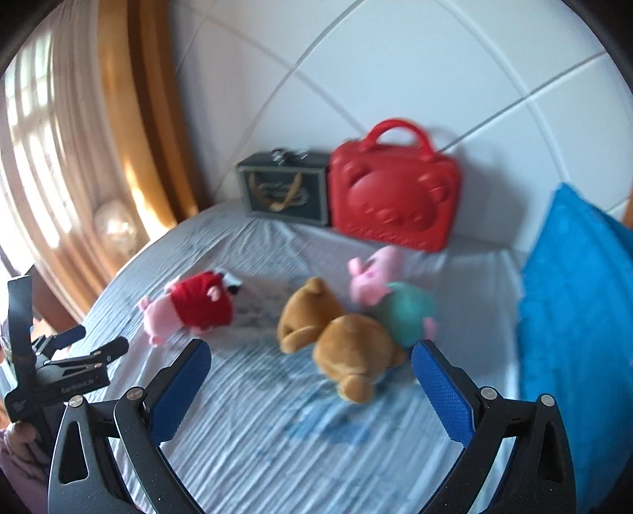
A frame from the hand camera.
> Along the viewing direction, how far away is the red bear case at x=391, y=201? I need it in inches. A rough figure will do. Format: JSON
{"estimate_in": 18}
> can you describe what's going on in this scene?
a gripper with blue pads is reaching toward some plush toys lying on a pale, wrinkled sheet. behind them a red case and a dark box stand against a white padded surface, with a bright blue pillow or cushion on the right. on the left there are sheer and golden curtains with light coming through, plus part of another gripper.
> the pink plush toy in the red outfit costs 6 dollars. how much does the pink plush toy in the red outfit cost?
it costs 6 dollars.
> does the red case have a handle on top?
yes, it does
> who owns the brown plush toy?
i can't tell who owns it from a photo.
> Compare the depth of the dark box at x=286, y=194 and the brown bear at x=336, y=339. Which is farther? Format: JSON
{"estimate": "dark box"}
